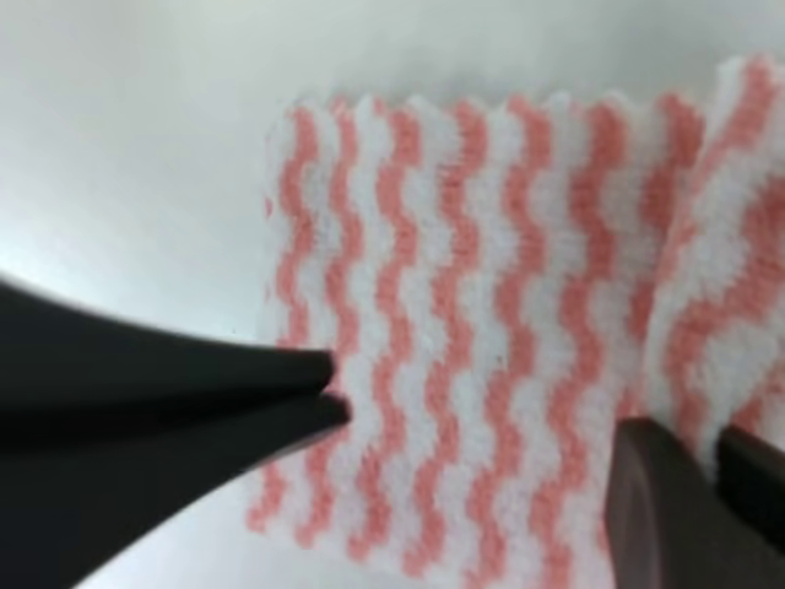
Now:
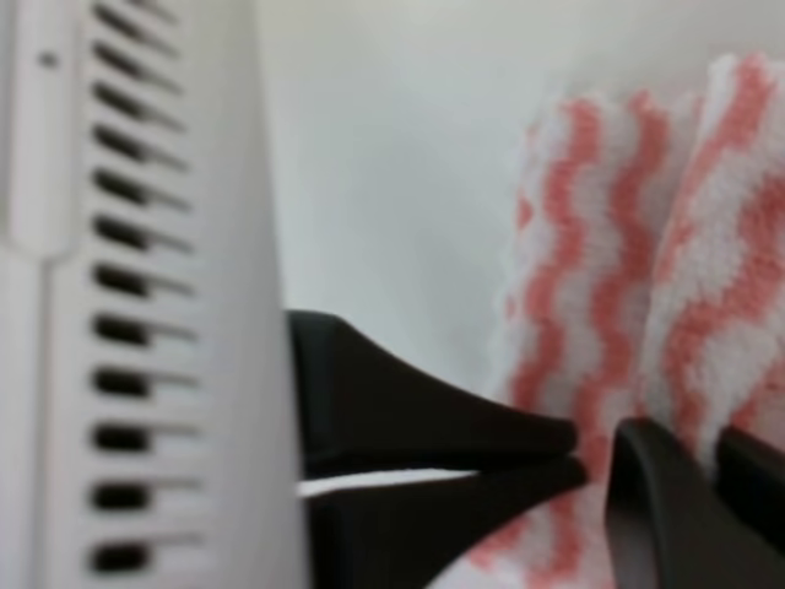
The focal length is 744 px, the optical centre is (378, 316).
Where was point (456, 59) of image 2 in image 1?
[245, 61]
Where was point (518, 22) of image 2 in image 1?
[291, 23]
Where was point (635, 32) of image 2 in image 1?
[386, 23]
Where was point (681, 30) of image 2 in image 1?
[421, 17]
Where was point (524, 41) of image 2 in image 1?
[298, 39]
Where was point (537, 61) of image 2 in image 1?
[311, 57]
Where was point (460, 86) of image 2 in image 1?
[251, 86]
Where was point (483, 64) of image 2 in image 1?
[267, 64]
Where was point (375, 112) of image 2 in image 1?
[183, 116]
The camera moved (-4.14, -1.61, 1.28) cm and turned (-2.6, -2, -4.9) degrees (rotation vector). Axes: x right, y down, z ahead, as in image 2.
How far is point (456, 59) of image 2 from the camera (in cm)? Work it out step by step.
Match in image 1: (245, 61)
Lens distortion: small
Without the rotation = (245, 61) rotated by (2.6, 2, 4.9) degrees = (294, 15)
Disparity in x = 294 - 456 = -162 px
Pixels from centre = 294 - 378 = -84 px
Depth = (focal length * move right - pixels from centre * move ahead) / disparity = (744 * (-4.14) - (-84) * 1.28) / (-162) = (-3080.16 - (-107.52)) / (-162) = -2972.64 / (-162) = 18.3 cm
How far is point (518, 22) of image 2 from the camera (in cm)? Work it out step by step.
Match in image 1: (291, 23)
Lens distortion: small
Without the rotation = (291, 23) rotated by (2.6, 2, 4.9) degrees = (343, -21)
Disparity in x = 343 - 518 = -175 px
Pixels from centre = 343 - 378 = -35 px
Depth = (focal length * move right - pixels from centre * move ahead) / disparity = (744 * (-4.14) - (-35) * 1.28) / (-175) = (-3080.16 - (-44.8)) / (-175) = -3035.36 / (-175) = 17.3 cm
